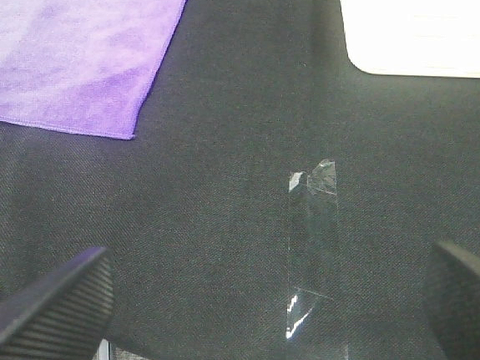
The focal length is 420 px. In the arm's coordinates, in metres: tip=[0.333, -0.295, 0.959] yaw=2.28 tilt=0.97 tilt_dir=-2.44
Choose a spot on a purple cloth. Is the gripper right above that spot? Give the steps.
Purple cloth: at (83, 48)
Going straight down, the gripper lands: below the image
Error right in the image ≈ -0.191 m
Error up in the image ≈ 0.325 m
Image right, in the arm's axes = (cos(yaw), sin(yaw)) = (cos(2.28), sin(2.28)) = (-0.651, 0.759)
Image up, in the arm's axes = (-sin(yaw), cos(yaw)) = (-0.759, -0.651)
Move = error right × image right + error up × image up = -0.191 × (-0.651, 0.759) + 0.325 × (-0.759, -0.651) = (-0.122, -0.357) m
Target = tip + move = (0.333, -0.295) + (-0.122, -0.357) = (0.211, -0.652) m
Length of the move = √((-0.122)² + (-0.357)²) = 0.377 m
Lined up (within 0.02 m)? 0.377 ≥ 0.02, so no
